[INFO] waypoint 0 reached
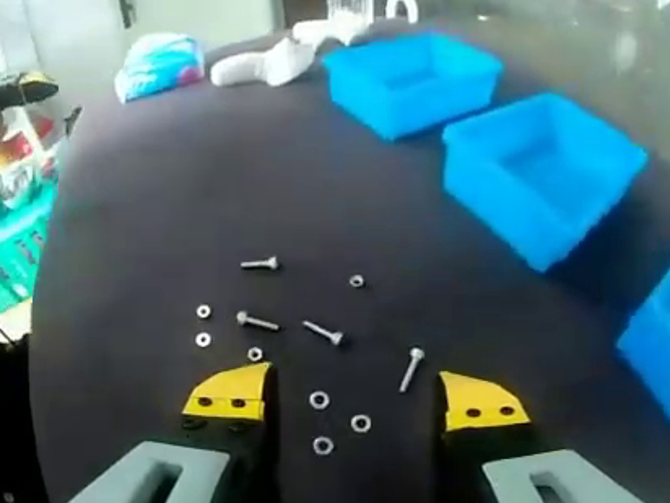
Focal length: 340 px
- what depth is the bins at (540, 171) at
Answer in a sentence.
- The bins at (540, 171) sit about 26.5 cm away.
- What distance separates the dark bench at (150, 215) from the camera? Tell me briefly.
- Depth: 25.9 cm.
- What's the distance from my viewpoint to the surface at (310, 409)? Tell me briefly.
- Depth: 16.6 cm.
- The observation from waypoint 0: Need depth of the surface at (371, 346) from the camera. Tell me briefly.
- Estimated at 18.6 cm.
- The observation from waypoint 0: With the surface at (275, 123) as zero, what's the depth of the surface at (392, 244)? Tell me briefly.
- Just about -10.4 cm.
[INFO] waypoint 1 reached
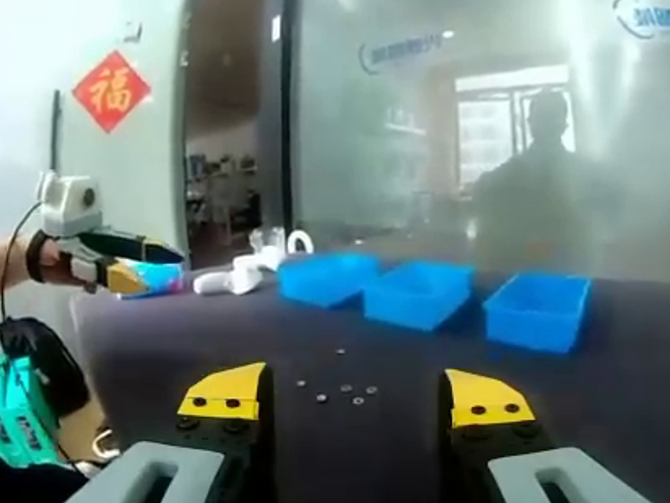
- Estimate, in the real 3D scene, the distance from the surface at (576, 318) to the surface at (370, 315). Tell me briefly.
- Somewhere around 28.0 cm.
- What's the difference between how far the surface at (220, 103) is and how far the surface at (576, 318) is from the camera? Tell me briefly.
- 112.2 cm.
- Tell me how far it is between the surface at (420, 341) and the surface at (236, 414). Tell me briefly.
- Just about 35.5 cm.
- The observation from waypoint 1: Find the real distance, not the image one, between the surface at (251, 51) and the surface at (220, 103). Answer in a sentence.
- It's about 31.0 cm.
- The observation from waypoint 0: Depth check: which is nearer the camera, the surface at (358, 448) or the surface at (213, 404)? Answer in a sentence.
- The surface at (213, 404) sits closer.
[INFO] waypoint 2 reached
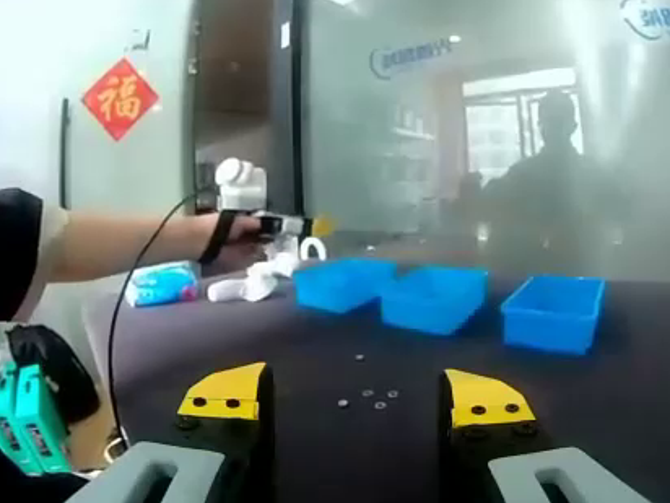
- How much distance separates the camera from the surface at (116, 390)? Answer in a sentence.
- It's 30.6 cm away.
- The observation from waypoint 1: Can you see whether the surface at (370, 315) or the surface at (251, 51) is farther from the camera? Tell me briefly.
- The surface at (251, 51), by depth.
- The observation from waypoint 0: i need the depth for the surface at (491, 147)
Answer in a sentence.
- That's 25.1 cm.
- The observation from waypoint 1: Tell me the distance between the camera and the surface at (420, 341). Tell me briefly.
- Close to 40.7 cm.
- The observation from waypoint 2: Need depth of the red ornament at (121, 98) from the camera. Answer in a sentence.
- Its depth is about 142.7 cm.
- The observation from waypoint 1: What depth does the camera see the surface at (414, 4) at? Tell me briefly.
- Maybe 65.9 cm.
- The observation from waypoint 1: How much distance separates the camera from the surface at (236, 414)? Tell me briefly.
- About 8.3 cm from the camera.
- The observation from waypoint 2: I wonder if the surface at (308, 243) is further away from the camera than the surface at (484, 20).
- Yep.
